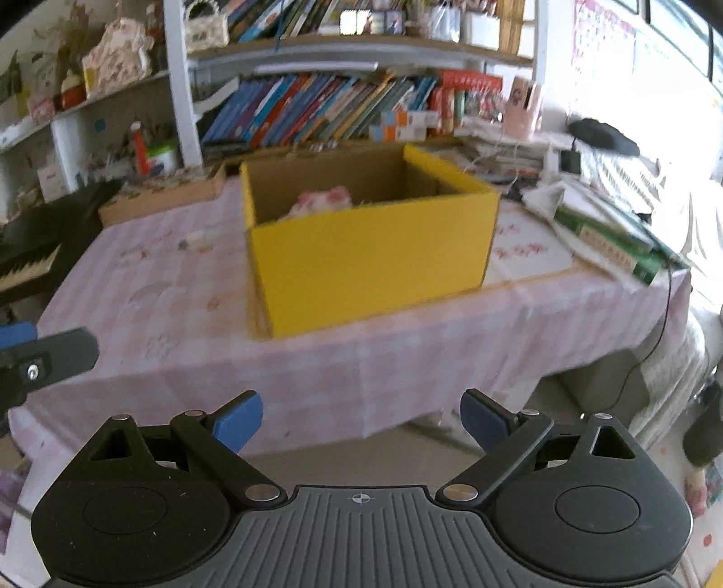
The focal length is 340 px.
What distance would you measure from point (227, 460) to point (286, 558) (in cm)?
3.3

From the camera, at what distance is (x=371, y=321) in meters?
0.332

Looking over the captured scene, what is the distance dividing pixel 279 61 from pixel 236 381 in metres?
0.848

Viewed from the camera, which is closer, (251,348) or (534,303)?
(251,348)

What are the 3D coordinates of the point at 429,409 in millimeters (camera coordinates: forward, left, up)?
(431, -89, -128)

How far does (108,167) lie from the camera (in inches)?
27.34

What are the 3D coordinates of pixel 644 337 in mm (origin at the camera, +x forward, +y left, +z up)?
(525, -591, -51)

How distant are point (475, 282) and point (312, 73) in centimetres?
69.6

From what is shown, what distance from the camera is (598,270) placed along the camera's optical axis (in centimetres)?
41.1

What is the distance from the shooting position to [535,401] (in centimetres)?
105.6

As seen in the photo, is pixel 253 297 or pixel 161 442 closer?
pixel 161 442

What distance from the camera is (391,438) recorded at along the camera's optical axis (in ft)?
3.353

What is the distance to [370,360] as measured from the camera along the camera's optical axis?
1.109 feet

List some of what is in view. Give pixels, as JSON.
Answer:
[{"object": "piano keyboard", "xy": [27, 267]}]

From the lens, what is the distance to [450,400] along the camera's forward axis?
1.427 ft

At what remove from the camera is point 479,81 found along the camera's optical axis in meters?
0.782

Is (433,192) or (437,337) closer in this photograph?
(437,337)

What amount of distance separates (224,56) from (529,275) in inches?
32.36
